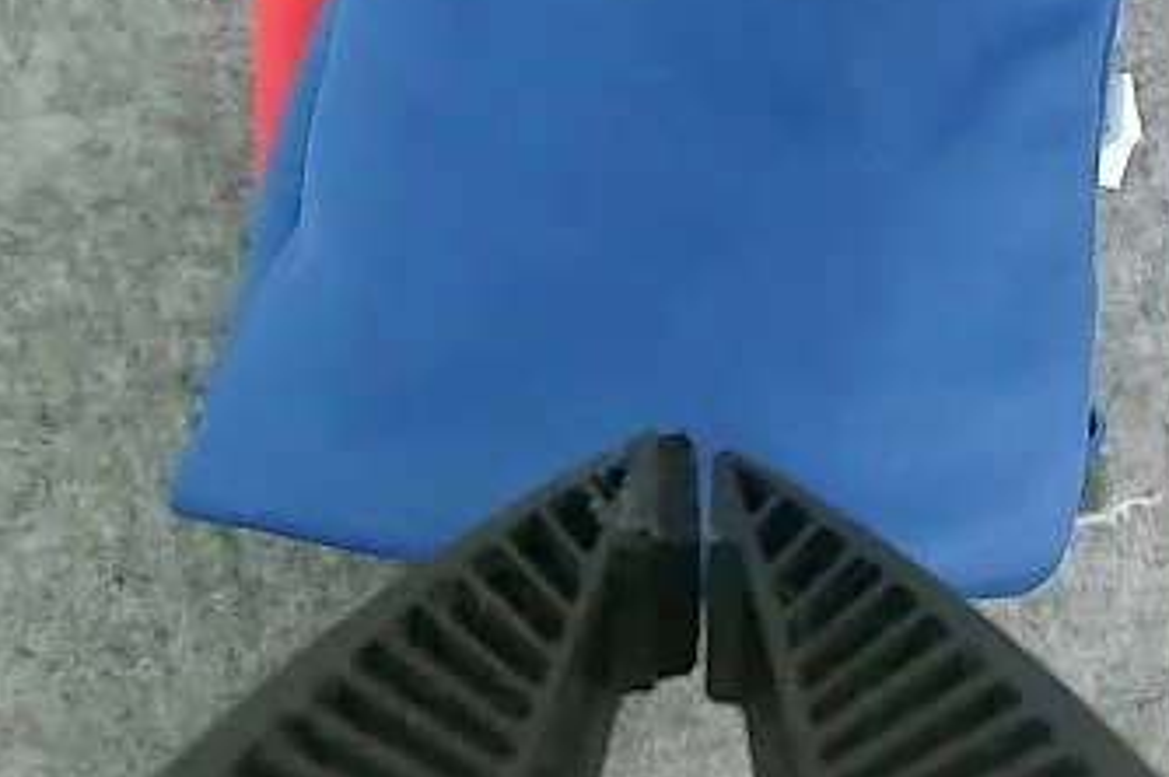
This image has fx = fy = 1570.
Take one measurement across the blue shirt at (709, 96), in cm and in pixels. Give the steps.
Physical size ≈ 17.9 cm
Edges: (263, 50), (1137, 141)
Size in the image = √((1137 - 263)² + (141 - 50)²) = 879 px
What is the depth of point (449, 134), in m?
0.263
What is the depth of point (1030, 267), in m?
0.272
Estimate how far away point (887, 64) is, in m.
0.276
